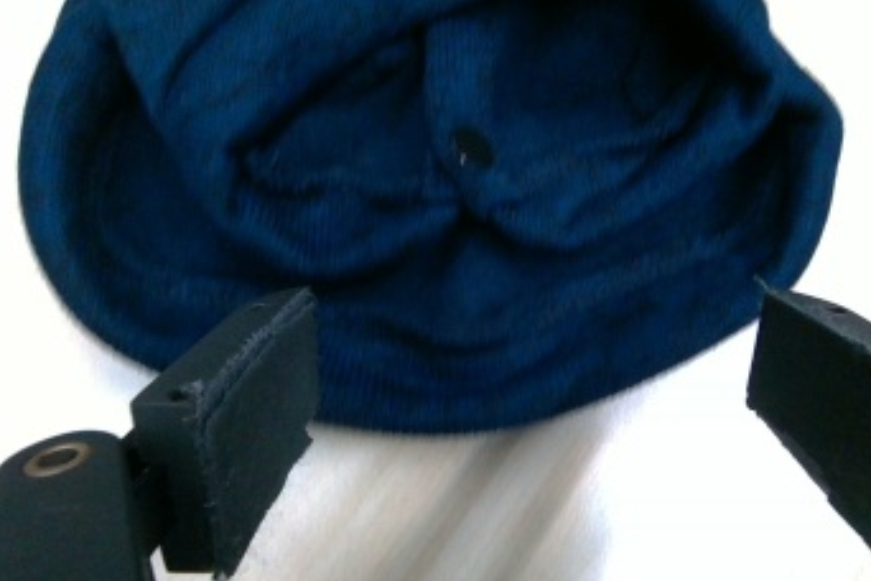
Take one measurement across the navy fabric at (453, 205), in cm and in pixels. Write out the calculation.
Physical size ≈ 18.7 cm
Edges: (24, 205), (828, 205)
Size in pixels = 828 - 24 = 804 px
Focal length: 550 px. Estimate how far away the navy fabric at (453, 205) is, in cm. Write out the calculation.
Distance = focal length × physical size / size in pixels = 550 × 18.7 / 804 = 12.8 cm
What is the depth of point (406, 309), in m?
0.13
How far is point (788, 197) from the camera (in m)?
0.14
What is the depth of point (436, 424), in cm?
12.1
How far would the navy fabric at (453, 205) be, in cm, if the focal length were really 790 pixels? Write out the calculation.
Distance = focal length × physical size / size in pixels = 790 × 18.7 / 804 = 18.4 cm
